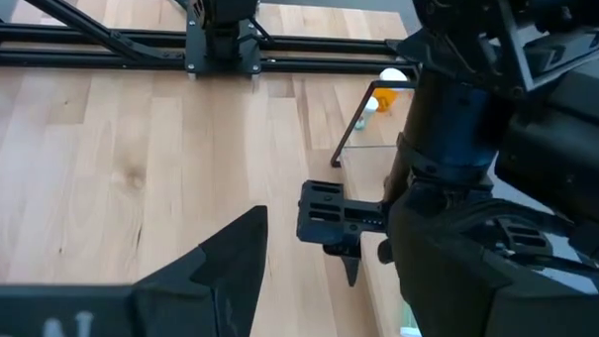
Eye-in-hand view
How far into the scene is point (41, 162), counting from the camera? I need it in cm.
43.1 cm.
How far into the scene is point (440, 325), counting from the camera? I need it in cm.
7.7 cm.
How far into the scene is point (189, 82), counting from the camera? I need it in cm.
54.0 cm.
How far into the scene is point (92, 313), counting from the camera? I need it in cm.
3.4 cm.
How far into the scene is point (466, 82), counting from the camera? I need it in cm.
16.4 cm.
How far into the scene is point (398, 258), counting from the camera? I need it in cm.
9.8 cm.
